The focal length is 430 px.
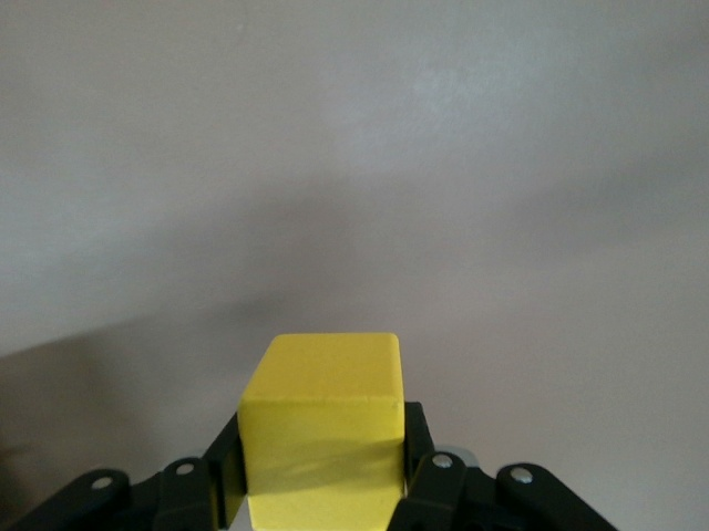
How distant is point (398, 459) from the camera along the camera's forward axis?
0.134 metres

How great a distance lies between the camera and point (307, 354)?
0.557ft

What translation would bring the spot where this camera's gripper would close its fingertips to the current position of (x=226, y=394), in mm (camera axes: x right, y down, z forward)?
(-116, 63, 250)

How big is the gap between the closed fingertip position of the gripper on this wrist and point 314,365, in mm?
24

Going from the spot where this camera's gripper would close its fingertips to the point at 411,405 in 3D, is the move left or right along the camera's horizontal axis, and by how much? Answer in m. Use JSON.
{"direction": "right", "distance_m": 0.030}

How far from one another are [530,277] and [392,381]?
0.901 ft

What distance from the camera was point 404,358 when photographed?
0.401 metres

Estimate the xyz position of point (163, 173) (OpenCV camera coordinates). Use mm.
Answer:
(-163, -79, 359)

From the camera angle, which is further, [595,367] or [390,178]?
[595,367]

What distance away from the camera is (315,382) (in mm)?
147

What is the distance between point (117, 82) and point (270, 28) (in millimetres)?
131

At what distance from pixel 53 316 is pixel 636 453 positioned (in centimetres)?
58.0

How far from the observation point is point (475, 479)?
11.3 centimetres

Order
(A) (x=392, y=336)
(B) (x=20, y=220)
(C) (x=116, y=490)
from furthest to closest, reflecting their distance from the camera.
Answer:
(B) (x=20, y=220), (A) (x=392, y=336), (C) (x=116, y=490)

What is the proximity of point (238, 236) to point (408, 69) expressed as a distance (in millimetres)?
196

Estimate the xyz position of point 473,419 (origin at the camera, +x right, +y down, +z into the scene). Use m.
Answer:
(0.114, 0.150, 0.418)

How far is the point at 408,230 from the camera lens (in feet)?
1.213

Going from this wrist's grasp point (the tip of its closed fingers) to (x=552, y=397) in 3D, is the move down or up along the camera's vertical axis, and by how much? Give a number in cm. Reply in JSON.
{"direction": "down", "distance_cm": 6.6}

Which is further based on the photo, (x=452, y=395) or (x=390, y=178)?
(x=452, y=395)

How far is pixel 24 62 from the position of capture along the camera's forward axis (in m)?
0.337

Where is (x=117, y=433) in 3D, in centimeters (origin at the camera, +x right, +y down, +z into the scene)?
(-24.0, 16.7, 42.6)

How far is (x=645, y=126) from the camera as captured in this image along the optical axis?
0.344 m

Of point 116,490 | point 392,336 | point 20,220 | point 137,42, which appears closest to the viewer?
point 116,490

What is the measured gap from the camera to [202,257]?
0.378m

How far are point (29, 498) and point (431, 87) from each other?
56.9cm

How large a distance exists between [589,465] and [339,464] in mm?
404

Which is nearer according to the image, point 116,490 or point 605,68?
point 116,490
